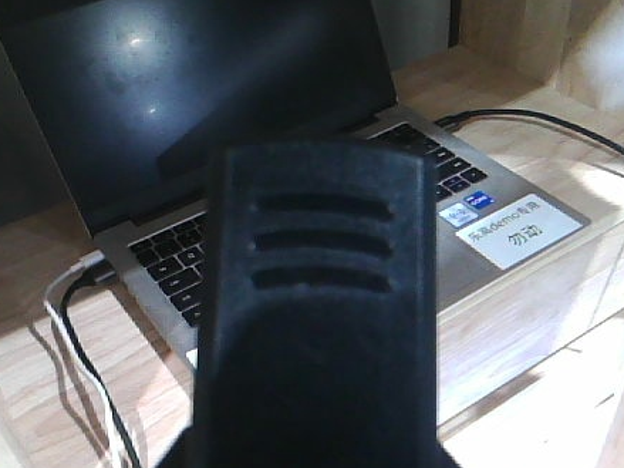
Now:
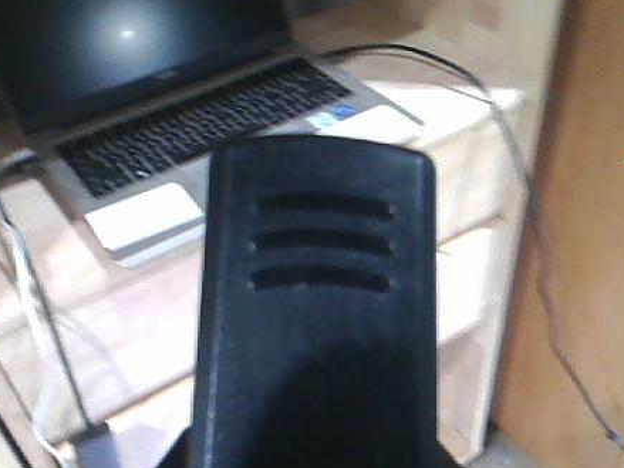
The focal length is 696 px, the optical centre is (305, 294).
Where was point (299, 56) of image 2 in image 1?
[410, 124]
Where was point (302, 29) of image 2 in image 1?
[402, 86]
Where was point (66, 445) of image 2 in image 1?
out of view
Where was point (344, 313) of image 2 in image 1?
moved
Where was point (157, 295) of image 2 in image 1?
hidden
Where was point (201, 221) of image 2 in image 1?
hidden
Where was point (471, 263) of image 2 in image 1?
[600, 358]
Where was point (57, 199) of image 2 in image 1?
[142, 324]
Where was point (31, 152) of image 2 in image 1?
[104, 257]
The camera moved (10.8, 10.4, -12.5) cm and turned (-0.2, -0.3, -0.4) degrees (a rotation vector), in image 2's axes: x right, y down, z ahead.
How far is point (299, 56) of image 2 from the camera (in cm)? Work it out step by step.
Match in image 1: (410, 124)
Lens distortion: small
Without the rotation = (410, 124) rotated by (0.2, 0.3, 0.4) degrees = (415, 122)
Shift in x = 415 − 299 = 116 px
Pixels from centre = 415 − 305 = 110 px
Depth = (focal length × move right − pixels from centre × move ahead) ÷ shift = (696 × 10.8 − 110 × (-12.5)) ÷ 116 = (7516.8 − (-1375)) ÷ 116 = 8891.8 ÷ 116 = 76.7 cm
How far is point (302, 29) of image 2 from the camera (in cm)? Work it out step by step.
Match in image 1: (402, 86)
Lens distortion: small
Without the rotation = (402, 86) rotated by (0.2, 0.3, 0.4) degrees = (407, 84)
Shift in x = 407 − 302 = 105 px
Pixels from centre = 407 − 305 = 102 px
Depth = (focal length × move right − pixels from centre × move ahead) ÷ shift = (696 × 10.8 − 102 × (-12.5)) ÷ 105 = (7516.8 − (-1275)) ÷ 105 = 8791.8 ÷ 105 = 83.7 cm
